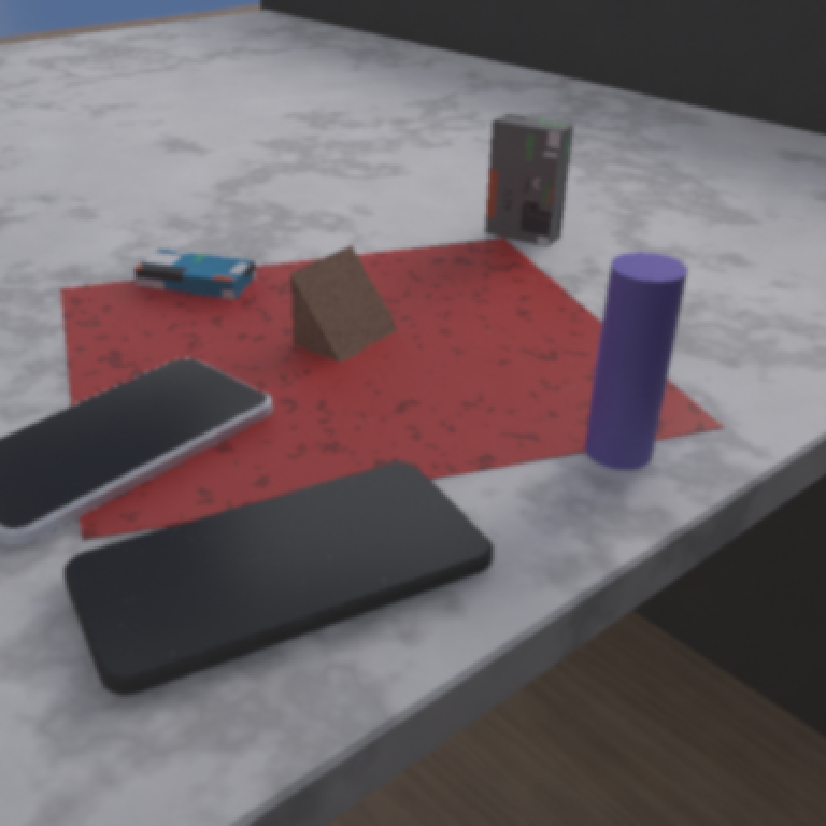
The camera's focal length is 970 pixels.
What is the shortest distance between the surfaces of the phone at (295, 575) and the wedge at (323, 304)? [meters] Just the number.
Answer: 0.11
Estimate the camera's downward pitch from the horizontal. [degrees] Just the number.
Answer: 31
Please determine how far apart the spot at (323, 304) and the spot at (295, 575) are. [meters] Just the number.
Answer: 0.20
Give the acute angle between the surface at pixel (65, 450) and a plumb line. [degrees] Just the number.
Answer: 90
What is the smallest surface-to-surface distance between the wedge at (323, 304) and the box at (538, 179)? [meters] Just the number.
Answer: 0.16
